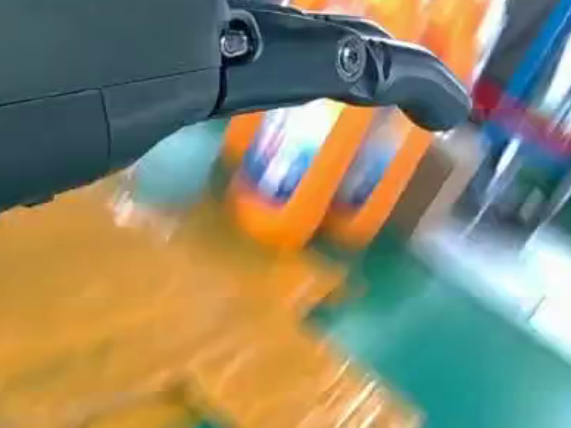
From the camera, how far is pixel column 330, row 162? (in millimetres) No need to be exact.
550 millimeters
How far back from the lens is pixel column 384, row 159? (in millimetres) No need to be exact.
586 millimeters
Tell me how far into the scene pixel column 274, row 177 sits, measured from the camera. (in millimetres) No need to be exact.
564 millimeters
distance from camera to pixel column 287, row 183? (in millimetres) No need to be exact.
558 millimeters
